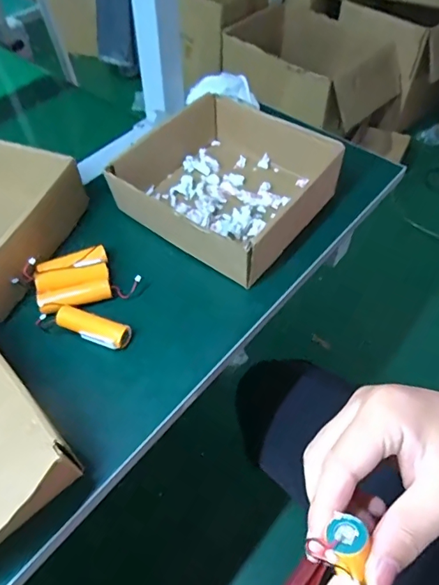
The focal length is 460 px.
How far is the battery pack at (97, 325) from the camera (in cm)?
44.3
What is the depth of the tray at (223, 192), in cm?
52.5
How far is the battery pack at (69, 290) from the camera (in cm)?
46.5
